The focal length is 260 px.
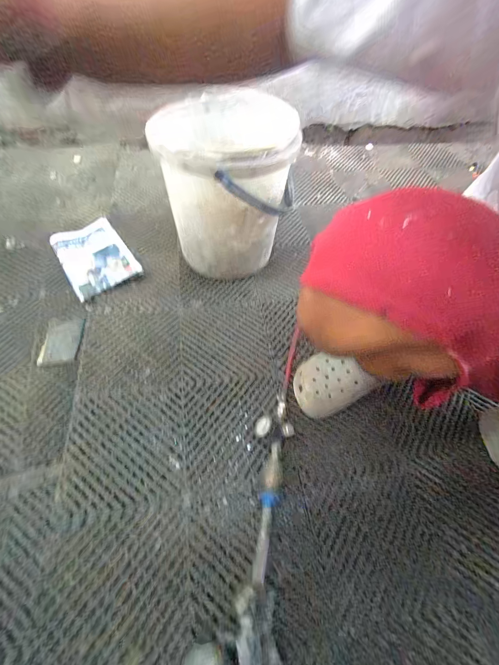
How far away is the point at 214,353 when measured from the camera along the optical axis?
1.948 feet

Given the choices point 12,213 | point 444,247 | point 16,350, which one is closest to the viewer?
point 444,247

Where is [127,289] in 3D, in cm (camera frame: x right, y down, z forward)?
(-30.8, -10.8, 65.7)

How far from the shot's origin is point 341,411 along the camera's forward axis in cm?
55.4

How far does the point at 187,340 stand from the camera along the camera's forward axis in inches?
23.96

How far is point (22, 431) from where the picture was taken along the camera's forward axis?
49.2 centimetres

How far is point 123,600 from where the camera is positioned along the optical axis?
0.375 meters

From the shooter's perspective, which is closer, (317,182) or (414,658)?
(414,658)

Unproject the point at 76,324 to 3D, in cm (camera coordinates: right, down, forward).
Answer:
(-40.7, -1.8, 61.4)

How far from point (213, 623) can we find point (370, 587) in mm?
247

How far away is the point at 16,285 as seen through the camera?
671 mm

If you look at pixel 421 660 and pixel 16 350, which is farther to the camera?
pixel 16 350

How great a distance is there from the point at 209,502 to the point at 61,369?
408mm

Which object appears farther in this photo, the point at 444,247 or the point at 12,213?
the point at 12,213

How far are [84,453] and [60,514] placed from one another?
88 millimetres

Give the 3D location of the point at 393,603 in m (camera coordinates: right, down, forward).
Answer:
(0.224, 0.422, 0.405)

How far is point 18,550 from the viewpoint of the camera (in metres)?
0.398

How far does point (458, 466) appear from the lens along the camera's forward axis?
0.505 meters

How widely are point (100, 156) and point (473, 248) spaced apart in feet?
3.936

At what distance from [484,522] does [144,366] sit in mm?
700

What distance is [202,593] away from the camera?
1.267 feet

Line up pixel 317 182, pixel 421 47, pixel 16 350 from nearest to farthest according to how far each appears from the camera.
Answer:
pixel 421 47, pixel 16 350, pixel 317 182

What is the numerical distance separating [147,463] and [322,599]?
350mm
